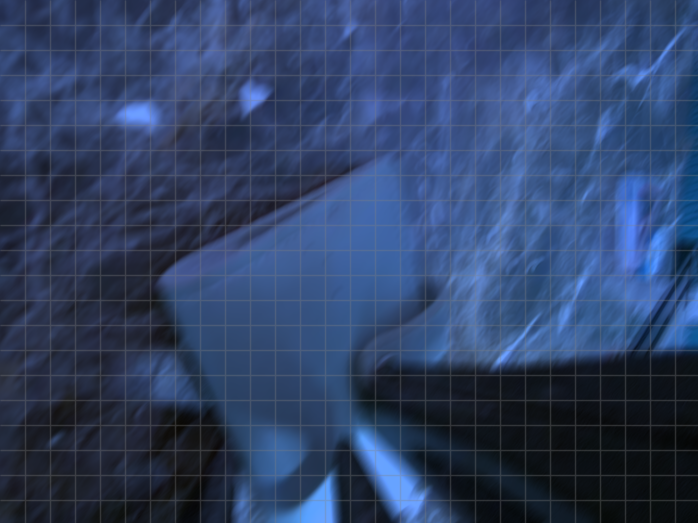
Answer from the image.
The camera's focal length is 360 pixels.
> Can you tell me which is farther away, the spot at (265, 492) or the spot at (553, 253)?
The spot at (553, 253).
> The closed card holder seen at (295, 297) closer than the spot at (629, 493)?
No.
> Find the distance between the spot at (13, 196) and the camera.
0.056 m.
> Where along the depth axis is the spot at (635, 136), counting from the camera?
0.306 m.
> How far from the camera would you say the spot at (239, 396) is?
0.080 m.
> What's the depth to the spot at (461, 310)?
0.172 m.
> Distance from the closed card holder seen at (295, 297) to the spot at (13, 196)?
0.059 m.
